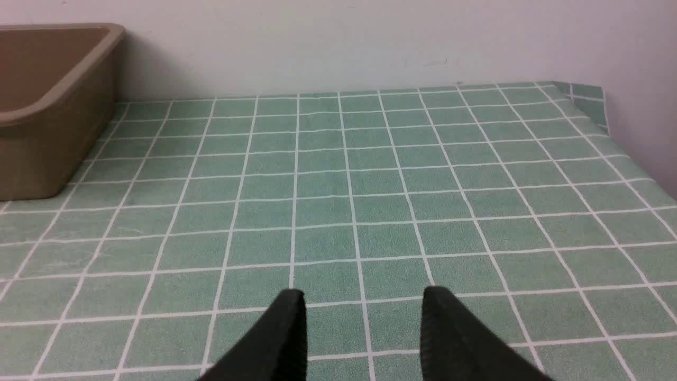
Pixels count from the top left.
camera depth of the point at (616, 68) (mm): 579
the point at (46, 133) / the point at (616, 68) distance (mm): 602
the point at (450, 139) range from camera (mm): 476
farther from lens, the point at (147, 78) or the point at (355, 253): point at (147, 78)
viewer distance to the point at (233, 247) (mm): 353
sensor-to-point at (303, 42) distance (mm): 537
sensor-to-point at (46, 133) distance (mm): 373
